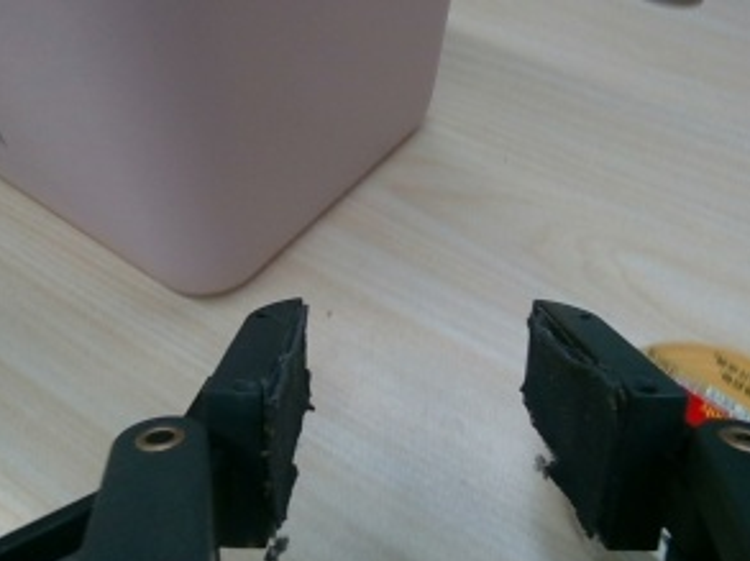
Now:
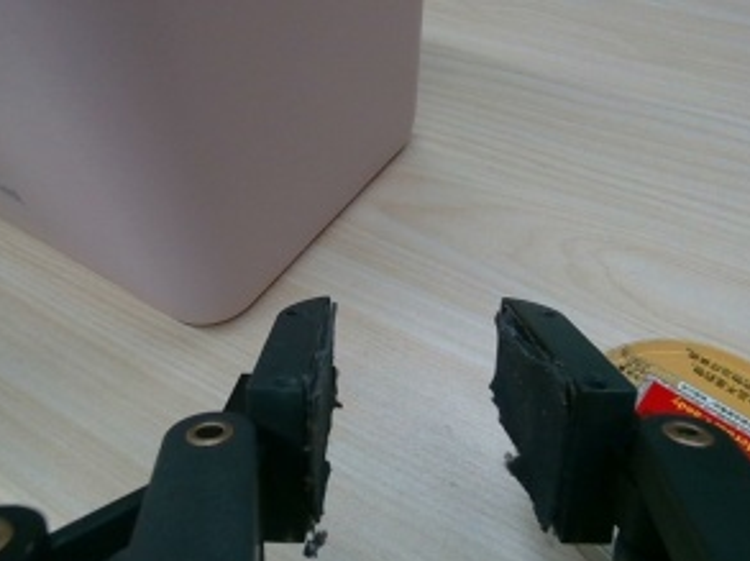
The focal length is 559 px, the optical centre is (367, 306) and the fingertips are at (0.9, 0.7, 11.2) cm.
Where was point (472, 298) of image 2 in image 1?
[485, 289]
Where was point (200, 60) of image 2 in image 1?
out of view
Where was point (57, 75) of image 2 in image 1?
out of view
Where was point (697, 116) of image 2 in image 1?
[711, 126]
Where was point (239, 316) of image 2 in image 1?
[238, 288]
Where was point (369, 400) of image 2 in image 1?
[375, 388]
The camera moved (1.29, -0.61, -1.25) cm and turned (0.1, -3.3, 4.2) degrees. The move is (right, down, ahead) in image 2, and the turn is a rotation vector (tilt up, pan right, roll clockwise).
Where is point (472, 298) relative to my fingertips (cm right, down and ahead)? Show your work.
Match in image 1: (485, 289)
Lens distortion: small
Corrected for the turn = (485, 289) rotated by (-0.1, 3.3, -4.2) degrees = (517, 280)
Parallax in x = 517 − 472 = 45 px
Pixels from centre = 517 − 367 = 150 px
Depth = (focal length × move right − pixels from centre × move ahead) / parallax = (559 × 1.29 − 150 × (-1.25)) / 45 = (721.11 − (-187.5)) / 45 = 908.61 / 45 = 20.2 cm
Right of the camera = (x − centre x) × depth / focal length = (472 − 367) × 20.2 / 559 = 3.8 cm
Down from the camera = (y − centre y) × depth / focal length = (298 − 306) × 20.2 / 559 = -0.3 cm
Offset = (right, down, depth) − fingertips = (3.8, -0.3, 20.2) − (0.9, 0.7, 11.2) = (2.9, -1.0, 9.0) cm
If I closed now, would that point be between the fingertips? no
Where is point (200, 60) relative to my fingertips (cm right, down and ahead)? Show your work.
Match in image 1: out of view, so can't triangulate
Depth ≈ 13.2 cm
Right of the camera = (x − centre x) × depth / focal length = (200 − 367) × 13.2 / 559 = -3.9 cm
Down from the camera = (y − centre y) × depth / focal length = (60 − 306) × 13.2 / 559 = -5.8 cm
Offset = (right, down, depth) − fingertips = (-3.9, -5.8, 13.2) − (0.9, 0.7, 11.2) = (-4.8, -6.5, 2.0) cm
If I closed now, would that point be between the fingertips? no
